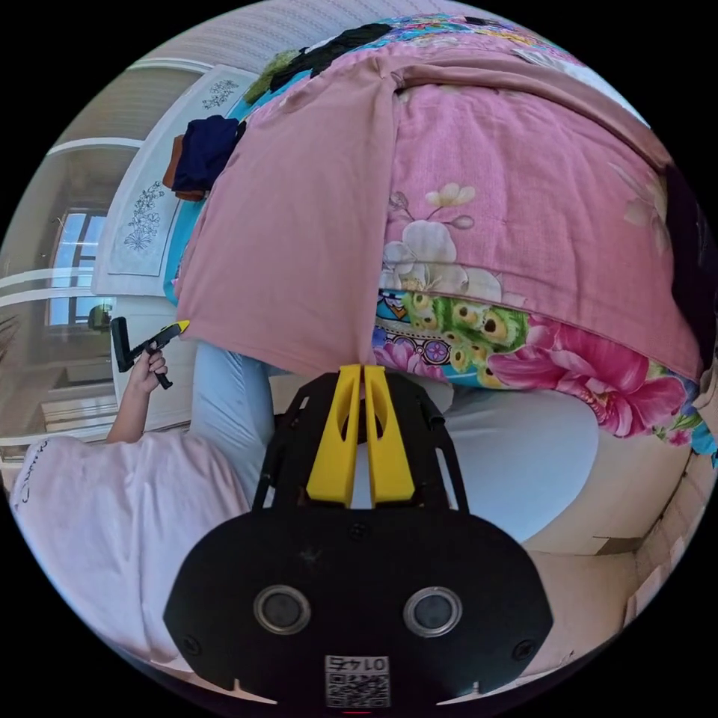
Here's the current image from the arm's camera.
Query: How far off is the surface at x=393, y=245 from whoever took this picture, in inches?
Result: 6.2 inches
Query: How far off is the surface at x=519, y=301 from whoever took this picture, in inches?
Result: 4.7 inches
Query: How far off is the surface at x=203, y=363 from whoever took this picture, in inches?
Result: 14.4 inches
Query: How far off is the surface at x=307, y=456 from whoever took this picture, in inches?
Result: 2.7 inches
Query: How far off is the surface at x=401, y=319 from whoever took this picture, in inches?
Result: 7.6 inches
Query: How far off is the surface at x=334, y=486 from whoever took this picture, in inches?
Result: 2.4 inches
